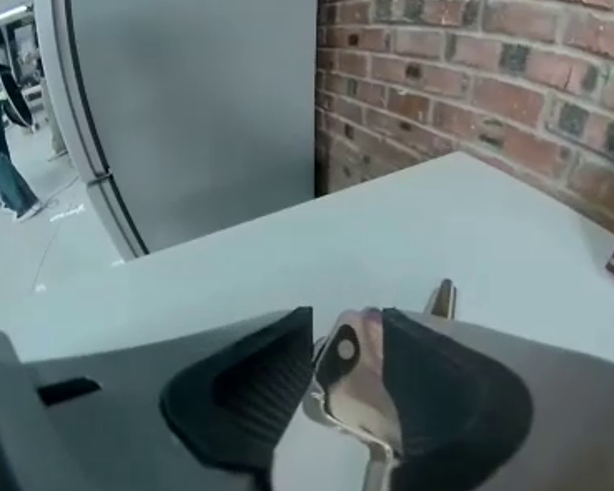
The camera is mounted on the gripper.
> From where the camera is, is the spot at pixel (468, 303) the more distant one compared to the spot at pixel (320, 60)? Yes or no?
No
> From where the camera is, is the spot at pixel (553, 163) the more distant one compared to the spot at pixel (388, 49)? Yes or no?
No
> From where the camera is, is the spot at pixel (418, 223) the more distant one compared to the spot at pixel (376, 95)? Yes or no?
No
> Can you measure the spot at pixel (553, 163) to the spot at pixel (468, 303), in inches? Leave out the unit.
10.4
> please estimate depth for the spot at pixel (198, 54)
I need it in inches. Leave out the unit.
14.6
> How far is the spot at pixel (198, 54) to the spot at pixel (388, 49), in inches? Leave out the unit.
14.6
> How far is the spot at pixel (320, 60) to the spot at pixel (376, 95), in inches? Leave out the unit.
9.6
